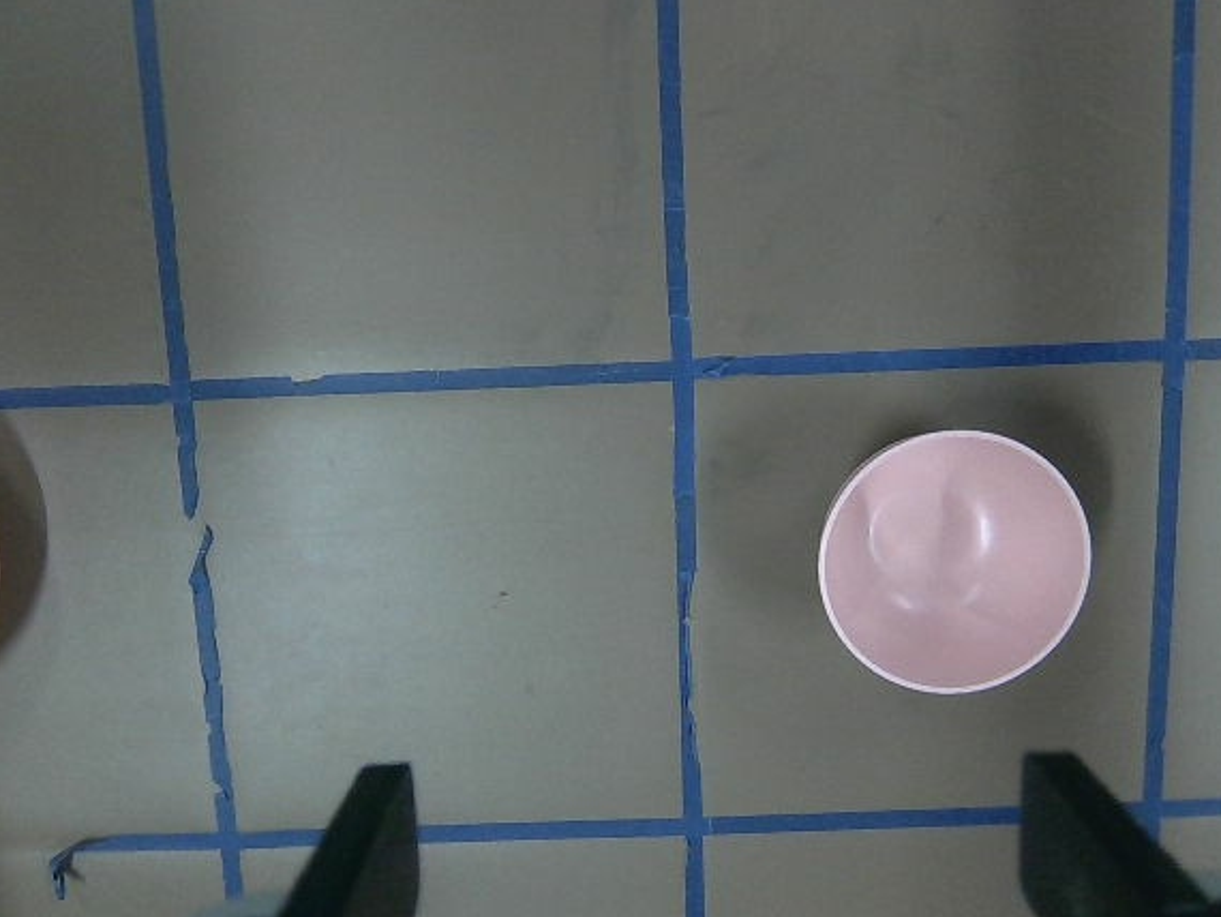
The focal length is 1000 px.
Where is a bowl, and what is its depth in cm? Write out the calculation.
Position in the image: (956, 543)
Edges: (955, 431), (955, 693)
Apparent size = 693 - 431 = 262 px
Actual size ≈ 11.8 cm
Depth = focal length · actual size / apparent size = 1000 · 11.8 / 262 = 45.0 cm
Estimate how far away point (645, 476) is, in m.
0.483
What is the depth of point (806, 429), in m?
0.479
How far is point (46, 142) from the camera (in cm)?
46.2
